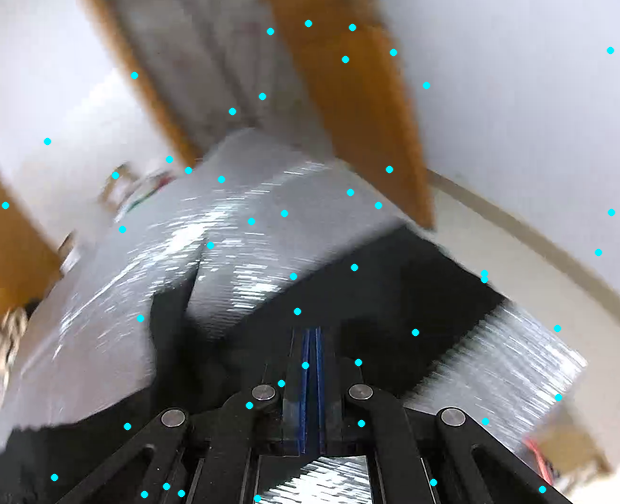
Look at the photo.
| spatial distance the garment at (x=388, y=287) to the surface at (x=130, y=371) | 266 mm |
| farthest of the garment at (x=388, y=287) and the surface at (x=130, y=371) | the surface at (x=130, y=371) |
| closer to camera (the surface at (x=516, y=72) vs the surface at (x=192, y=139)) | the surface at (x=516, y=72) |
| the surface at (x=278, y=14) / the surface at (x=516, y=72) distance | 1243 mm |
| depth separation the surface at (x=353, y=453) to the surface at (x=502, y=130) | 650 mm |
